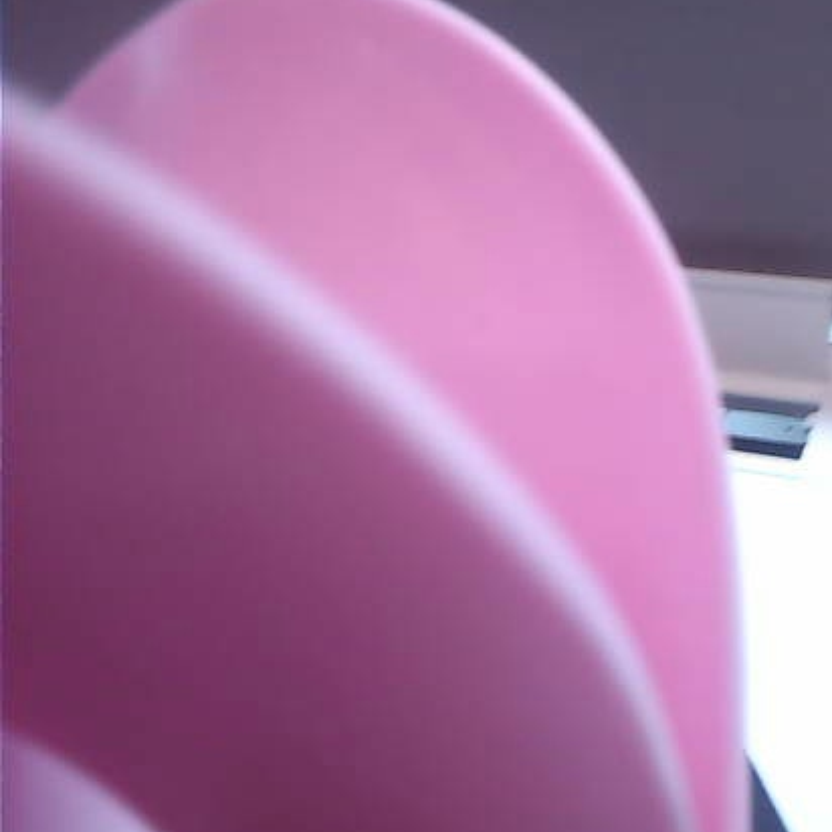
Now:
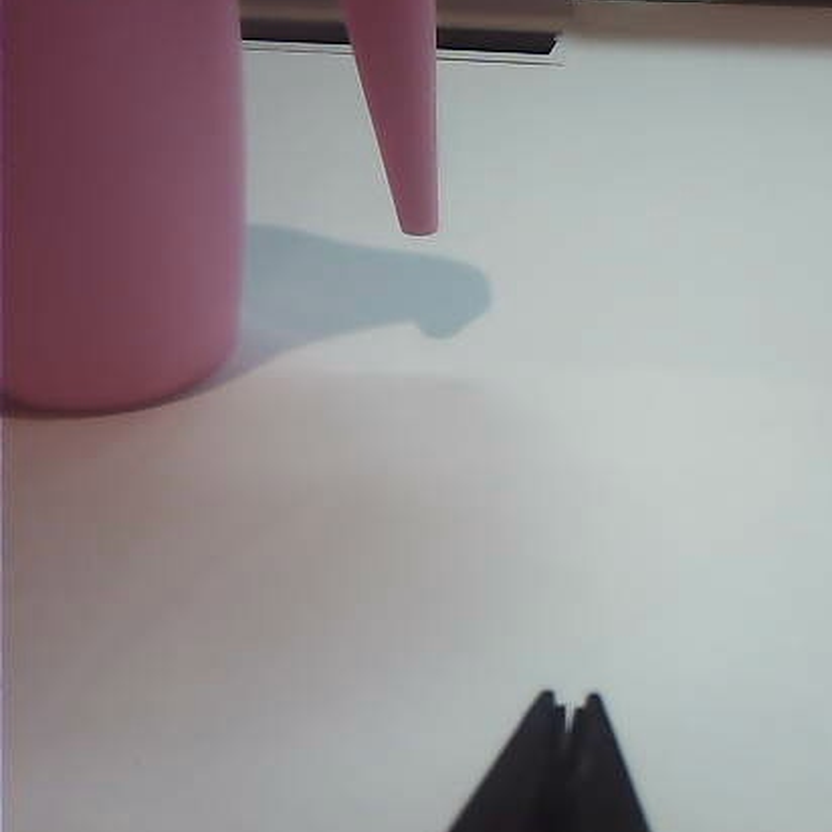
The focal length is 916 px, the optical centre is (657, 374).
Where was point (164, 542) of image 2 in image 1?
out of view
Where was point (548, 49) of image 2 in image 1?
[799, 449]
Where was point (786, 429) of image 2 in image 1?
out of view
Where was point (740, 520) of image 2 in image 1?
out of view
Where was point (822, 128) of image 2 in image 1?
out of view
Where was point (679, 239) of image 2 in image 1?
out of view
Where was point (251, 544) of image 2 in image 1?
out of view
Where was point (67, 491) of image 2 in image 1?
out of view
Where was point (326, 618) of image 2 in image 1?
out of view
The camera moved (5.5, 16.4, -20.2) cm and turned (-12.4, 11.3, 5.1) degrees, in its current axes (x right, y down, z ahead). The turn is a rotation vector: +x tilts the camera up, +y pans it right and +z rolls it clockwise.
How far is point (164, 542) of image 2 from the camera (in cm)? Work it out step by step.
Match in image 1: out of view, so can't triangulate
Depth ~ 27.3 cm
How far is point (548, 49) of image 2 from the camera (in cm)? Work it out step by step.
Match in image 1: (799, 449)
Lens distortion: small
With the camera's turn undone = (799, 449) rotated by (12.4, -11.3, -5.1) degrees = (614, 245)
Disparity in y = 245 - 49 = 196 px
Pixels from centre = 245 - 374 = -129 px
Depth = (focal length * move down - pixels from centre * move ahead) / disparity = (916 * 16.4 - (-129) * (-20.2)) / 196 = (15022.4 - 2605.8) / 196 = 12416.6 / 196 = 63.4 cm
